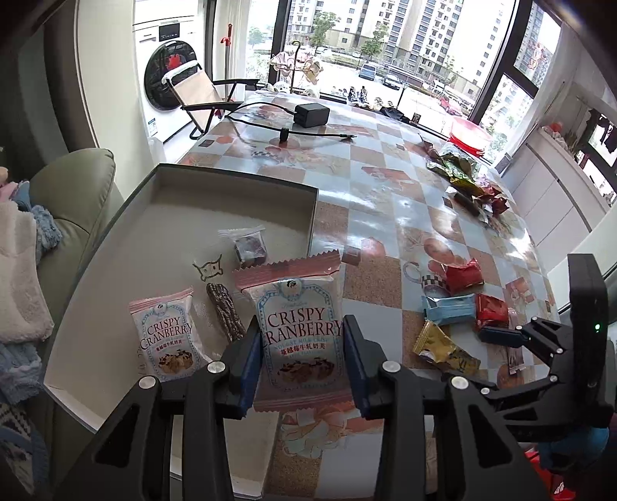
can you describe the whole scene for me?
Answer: a black gripper is holding a snack packet over a table with a checkered cover, with a big shallow box on the left and colorful wrapped snacks scattered on the right. another black gripper reaches in from the right side. behind the table there's a washing machine, a folding chair and big windows looking out on parked cars and apartment buildings.
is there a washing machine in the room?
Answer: yes, there's a white front-loading one in the background on the left.
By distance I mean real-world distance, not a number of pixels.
Say how far pixel (344, 327) is from pixel (188, 311). A rough figure will do.
Answer: about 11 centimetres
pixel (344, 327) vs the shallow grey box located at (231, 181), which is further away
Answer: the shallow grey box located at (231, 181)
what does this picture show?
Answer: it shows a black gripper holding a crispy cranberry packet above a table with a shallow box and various wrapped snacks.
